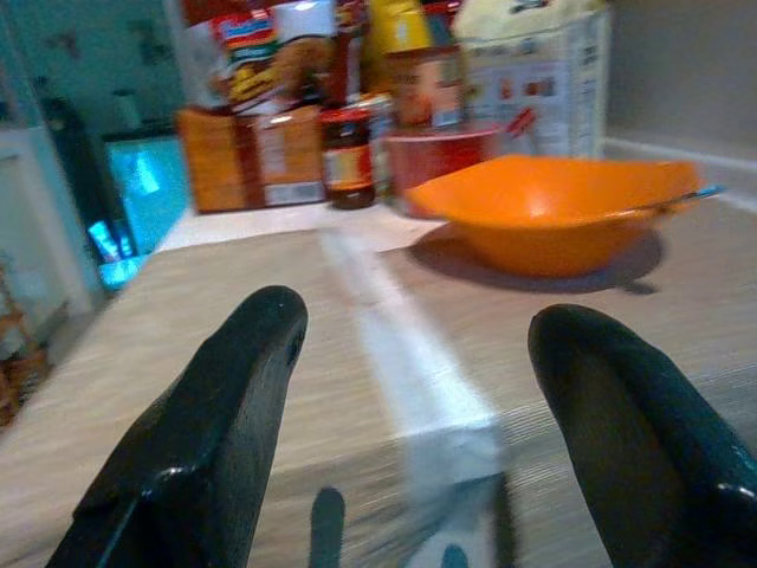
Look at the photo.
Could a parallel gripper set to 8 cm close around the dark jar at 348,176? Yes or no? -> yes
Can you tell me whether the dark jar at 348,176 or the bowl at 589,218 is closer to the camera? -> the bowl
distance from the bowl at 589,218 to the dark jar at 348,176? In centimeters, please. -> 32.3 cm
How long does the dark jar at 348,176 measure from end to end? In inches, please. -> 4.2 in
